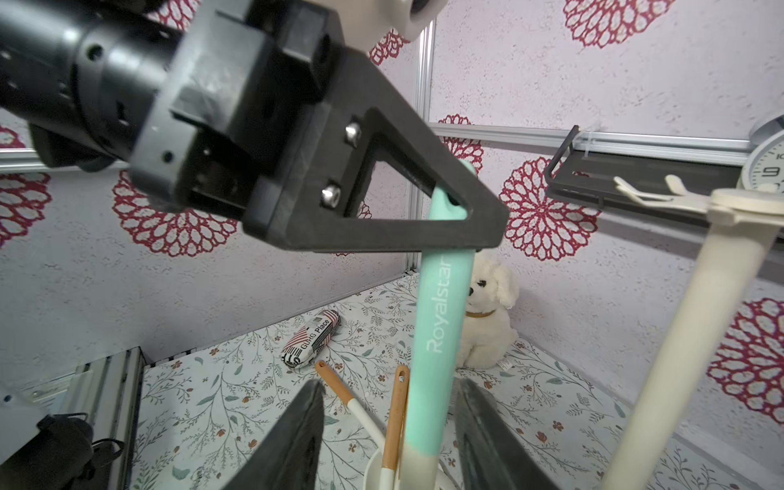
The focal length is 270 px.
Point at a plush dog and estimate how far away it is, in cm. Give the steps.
Position in the image: (487, 322)
Opposite edges: (483, 369), (501, 262)
Size in pixels = sqrt((501 - 483)^2 + (369 - 262)^2) = 109 px
Real size ≈ 21.3 cm
Distance from the camera = focal length * real size / size in pixels = 270 * 21.3 / 109 = 52.8 cm
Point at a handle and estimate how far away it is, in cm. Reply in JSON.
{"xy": [436, 322], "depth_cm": 10.0}
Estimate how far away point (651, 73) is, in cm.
41.9
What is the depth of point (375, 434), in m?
0.398
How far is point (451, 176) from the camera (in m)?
0.099
